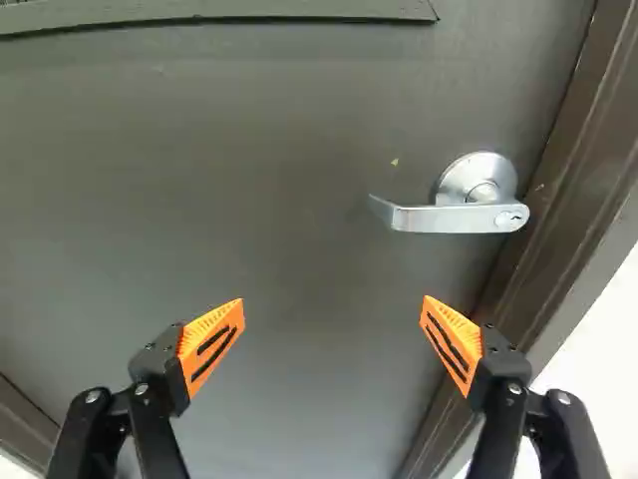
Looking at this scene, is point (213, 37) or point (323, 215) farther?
point (323, 215)

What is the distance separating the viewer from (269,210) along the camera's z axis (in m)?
0.287

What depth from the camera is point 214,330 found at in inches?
5.82

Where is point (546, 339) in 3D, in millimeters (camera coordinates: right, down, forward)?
(262, 108, 279)

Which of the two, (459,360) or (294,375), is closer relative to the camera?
(459,360)

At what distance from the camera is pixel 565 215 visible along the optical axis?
0.241 metres

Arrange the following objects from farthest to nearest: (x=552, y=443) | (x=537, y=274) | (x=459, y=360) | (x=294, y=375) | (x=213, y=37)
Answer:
(x=294, y=375) → (x=537, y=274) → (x=213, y=37) → (x=459, y=360) → (x=552, y=443)

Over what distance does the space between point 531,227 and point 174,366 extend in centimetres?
36.2

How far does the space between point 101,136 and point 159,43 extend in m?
0.113

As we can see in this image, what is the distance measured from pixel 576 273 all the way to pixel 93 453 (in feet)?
1.227

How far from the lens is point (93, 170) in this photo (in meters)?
0.257

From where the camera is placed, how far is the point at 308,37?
202mm

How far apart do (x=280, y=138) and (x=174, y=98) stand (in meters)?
0.103

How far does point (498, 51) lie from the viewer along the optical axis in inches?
8.12

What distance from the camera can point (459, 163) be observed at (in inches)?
10.07

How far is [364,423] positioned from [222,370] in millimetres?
372

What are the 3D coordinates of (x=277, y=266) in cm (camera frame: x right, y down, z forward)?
(-6.9, 2.5, 33.2)

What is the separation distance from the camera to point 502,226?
0.736ft

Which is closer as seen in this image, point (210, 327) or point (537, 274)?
point (210, 327)

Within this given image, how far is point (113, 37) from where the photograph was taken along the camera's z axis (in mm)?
197

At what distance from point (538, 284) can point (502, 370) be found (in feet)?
0.763

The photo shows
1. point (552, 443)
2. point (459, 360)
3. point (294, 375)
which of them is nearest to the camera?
point (552, 443)

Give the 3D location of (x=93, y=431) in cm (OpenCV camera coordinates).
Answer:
(-8.9, 7.0, 8.7)
